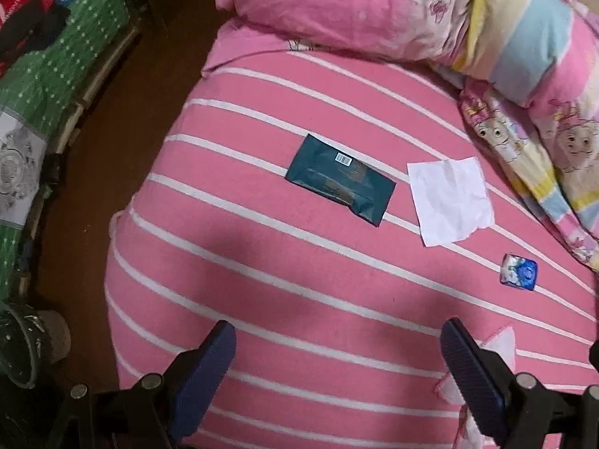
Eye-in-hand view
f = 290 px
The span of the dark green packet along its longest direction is 13.9 centimetres.
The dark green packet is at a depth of 36.2 centimetres.
